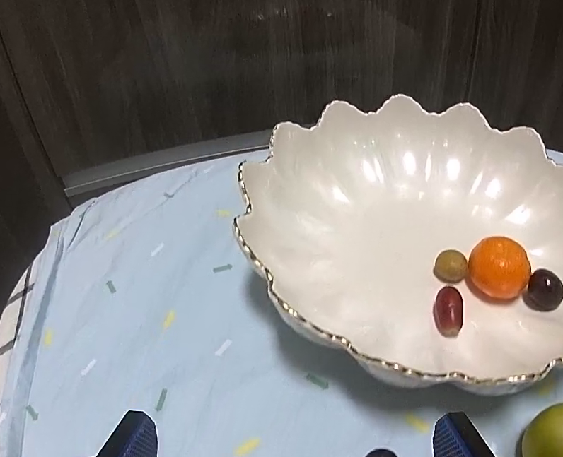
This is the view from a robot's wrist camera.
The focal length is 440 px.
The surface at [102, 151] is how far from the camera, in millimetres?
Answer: 547
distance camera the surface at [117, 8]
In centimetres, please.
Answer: 43.0
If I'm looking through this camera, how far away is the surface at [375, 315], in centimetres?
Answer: 28.1
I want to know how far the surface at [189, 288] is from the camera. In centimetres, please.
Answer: 31.6
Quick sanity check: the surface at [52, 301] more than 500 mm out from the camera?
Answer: no
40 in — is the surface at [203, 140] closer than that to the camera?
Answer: yes
